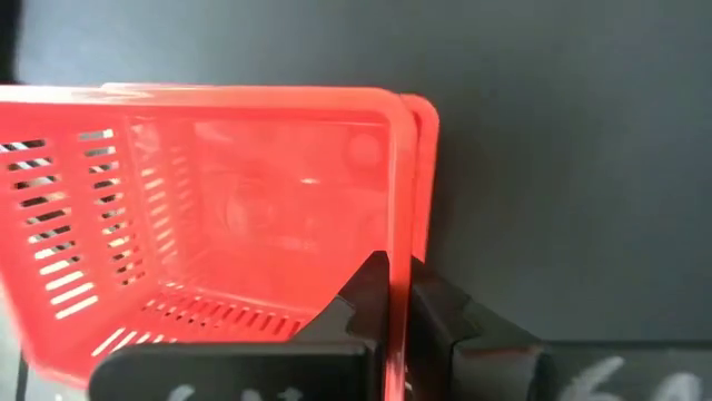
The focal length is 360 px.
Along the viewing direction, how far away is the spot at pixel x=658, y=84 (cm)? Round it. Approximately 19 centimetres
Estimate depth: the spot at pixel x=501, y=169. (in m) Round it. Approximately 0.22 metres
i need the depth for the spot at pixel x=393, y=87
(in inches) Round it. Approximately 9 inches
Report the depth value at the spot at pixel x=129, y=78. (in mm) Approximately 289 millimetres
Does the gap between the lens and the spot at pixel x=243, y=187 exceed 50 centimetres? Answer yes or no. No
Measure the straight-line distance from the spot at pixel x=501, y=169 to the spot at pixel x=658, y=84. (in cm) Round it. Approximately 9 centimetres
